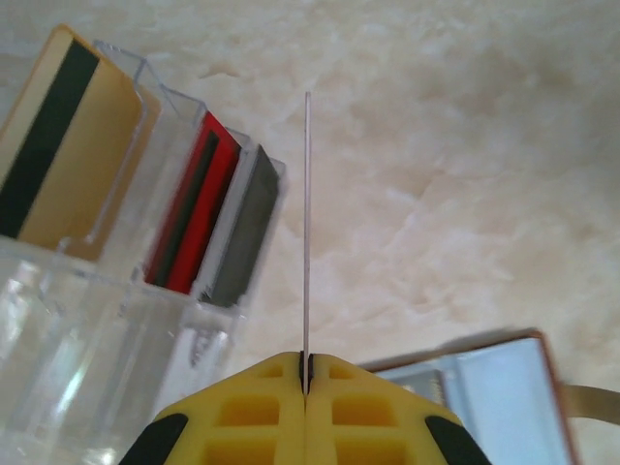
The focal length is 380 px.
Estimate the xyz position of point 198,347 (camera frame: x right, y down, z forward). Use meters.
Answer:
(-0.059, 0.063, 0.214)

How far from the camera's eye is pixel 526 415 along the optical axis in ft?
0.83

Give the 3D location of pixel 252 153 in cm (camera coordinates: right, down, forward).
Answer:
(-2.9, -4.6, 21.4)

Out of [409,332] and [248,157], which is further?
[409,332]

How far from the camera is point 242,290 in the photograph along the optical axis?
0.24 meters

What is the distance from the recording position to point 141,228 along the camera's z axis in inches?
9.86

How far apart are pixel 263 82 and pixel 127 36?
0.10 metres

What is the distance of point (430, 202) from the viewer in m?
0.28

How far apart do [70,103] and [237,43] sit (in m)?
0.16

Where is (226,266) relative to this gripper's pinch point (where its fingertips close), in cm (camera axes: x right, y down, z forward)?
(-4.4, -1.7, 12.0)

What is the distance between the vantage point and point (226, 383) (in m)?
0.07

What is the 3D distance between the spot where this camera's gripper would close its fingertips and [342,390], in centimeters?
2.3

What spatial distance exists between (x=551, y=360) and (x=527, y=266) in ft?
0.22

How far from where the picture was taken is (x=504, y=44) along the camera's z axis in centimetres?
31.8

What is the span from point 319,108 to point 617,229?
0.841ft

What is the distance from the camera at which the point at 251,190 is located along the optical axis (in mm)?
222

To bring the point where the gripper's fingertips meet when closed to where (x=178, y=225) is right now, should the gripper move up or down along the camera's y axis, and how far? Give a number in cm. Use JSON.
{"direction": "up", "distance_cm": 4.0}

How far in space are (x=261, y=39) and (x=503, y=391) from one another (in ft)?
1.00

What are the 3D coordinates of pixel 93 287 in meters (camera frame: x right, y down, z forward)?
(-0.133, 0.033, 0.240)

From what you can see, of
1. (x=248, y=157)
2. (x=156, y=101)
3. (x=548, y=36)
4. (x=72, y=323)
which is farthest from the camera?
(x=548, y=36)

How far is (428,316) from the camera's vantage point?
0.877 ft

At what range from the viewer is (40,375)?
227mm

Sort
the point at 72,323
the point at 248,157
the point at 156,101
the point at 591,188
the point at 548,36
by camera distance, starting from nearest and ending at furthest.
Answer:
the point at 156,101, the point at 248,157, the point at 72,323, the point at 591,188, the point at 548,36

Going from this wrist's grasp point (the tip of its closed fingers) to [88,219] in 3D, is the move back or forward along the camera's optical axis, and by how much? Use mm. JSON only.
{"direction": "forward", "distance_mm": 79}

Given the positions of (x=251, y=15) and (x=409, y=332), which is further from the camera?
(x=251, y=15)

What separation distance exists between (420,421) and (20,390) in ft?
0.84

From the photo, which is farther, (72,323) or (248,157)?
(72,323)
